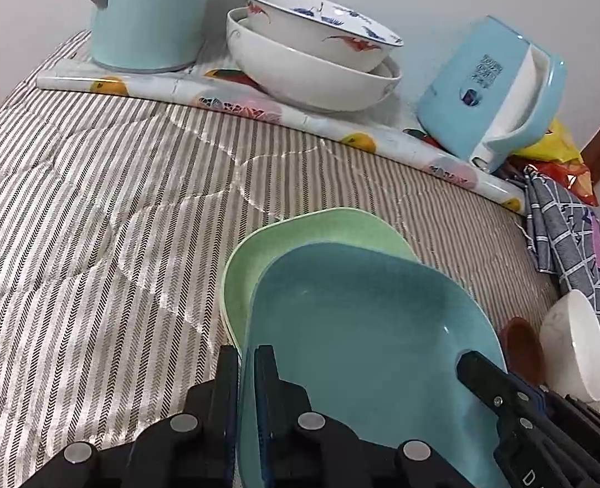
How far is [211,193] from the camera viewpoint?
246mm

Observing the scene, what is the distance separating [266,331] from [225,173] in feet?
0.508

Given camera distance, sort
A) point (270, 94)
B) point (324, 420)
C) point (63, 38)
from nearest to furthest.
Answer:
point (324, 420) → point (270, 94) → point (63, 38)

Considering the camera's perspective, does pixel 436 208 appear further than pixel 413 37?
No

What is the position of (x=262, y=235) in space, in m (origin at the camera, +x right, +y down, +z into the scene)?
(-0.021, -0.005, 0.193)

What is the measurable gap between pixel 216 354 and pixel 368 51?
28.5 cm

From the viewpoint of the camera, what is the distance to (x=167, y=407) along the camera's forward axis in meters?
0.155

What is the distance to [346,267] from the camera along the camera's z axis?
17.1 cm

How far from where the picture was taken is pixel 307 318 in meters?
0.163

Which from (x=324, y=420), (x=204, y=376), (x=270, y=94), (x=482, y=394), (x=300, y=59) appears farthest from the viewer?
(x=270, y=94)

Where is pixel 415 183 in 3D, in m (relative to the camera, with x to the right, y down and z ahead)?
(0.126, -0.066, 0.350)

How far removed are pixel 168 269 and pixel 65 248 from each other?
0.233 feet

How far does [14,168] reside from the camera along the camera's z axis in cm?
19.3

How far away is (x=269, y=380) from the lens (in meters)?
0.097

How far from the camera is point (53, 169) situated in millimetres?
208

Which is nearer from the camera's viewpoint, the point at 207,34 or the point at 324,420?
the point at 324,420

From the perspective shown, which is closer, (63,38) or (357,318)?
(357,318)

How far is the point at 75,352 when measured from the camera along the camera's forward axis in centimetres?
14.9

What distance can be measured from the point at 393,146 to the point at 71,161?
0.985 feet

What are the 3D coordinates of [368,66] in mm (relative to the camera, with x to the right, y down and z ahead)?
(73, -175, 301)

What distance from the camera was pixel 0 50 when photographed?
31.8 centimetres

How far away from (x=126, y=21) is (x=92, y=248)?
23.4 centimetres
